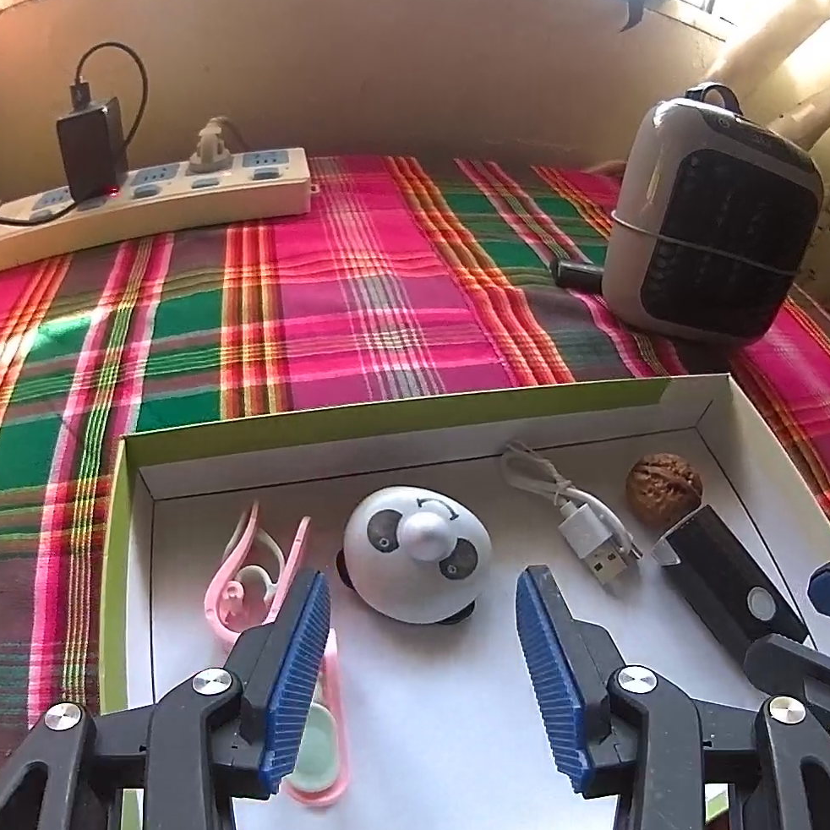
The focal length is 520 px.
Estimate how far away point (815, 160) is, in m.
0.41
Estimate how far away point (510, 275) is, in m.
0.29
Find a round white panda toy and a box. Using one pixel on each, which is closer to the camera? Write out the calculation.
Round white panda toy: pixel (413, 554), depth ≈ 14.6 cm
Box: pixel (455, 825), depth ≈ 11.5 cm
Depths: 11.5 < 14.6
Closer: box
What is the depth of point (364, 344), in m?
0.23
